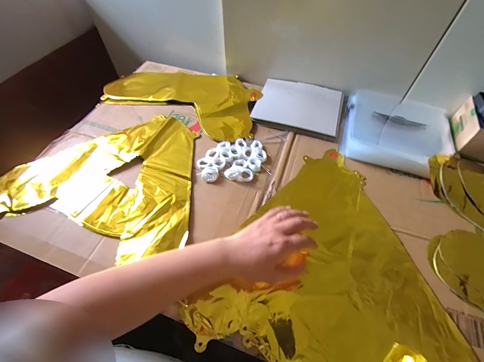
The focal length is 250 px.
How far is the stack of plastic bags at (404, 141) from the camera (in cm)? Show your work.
Edges: (345, 122), (454, 151)
Actual size ≈ 25.7 cm
Size in pixels = √((454 - 345)² + (151 - 122)²) = 113 px
Depth = focal length · actual size / size in pixels = 250 · 25.7 / 113 = 56.9 cm
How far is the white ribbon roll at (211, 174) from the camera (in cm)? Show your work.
Edges: (201, 174), (219, 174)
Actual size ≈ 3.5 cm
Size in pixels = 219 - 201 = 18 px
Depth = focal length · actual size / size in pixels = 250 · 3.5 / 18 = 48.6 cm
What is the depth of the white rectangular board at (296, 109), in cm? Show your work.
Edges: (255, 103), (340, 122)
Actual size ≈ 20.9 cm
Size in pixels = √((340 - 255)² + (122 - 103)²) = 87 px
Depth = focal length · actual size / size in pixels = 250 · 20.9 / 87 = 60.1 cm
